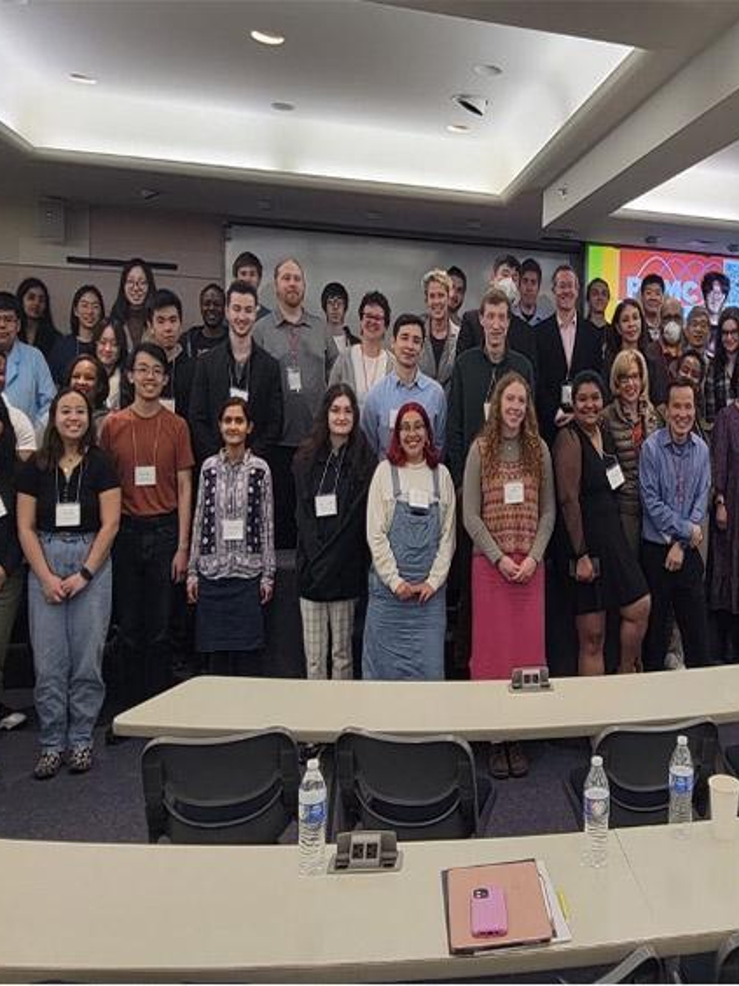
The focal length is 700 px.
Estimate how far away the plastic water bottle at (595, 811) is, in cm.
157.9
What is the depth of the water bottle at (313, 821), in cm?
154.7
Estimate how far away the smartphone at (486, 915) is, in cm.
135.8
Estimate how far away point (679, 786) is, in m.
1.753
